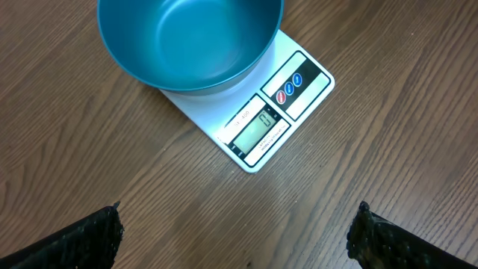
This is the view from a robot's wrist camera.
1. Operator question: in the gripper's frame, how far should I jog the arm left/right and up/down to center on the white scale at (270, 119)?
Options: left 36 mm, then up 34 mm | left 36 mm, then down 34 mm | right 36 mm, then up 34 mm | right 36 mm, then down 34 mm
right 36 mm, then down 34 mm
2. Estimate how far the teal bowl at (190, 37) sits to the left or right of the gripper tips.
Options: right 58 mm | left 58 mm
left 58 mm
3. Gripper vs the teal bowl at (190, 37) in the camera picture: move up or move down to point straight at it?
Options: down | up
up
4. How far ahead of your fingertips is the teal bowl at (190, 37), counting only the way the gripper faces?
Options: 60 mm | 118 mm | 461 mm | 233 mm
233 mm
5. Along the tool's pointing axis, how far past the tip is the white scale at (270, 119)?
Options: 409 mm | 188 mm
188 mm
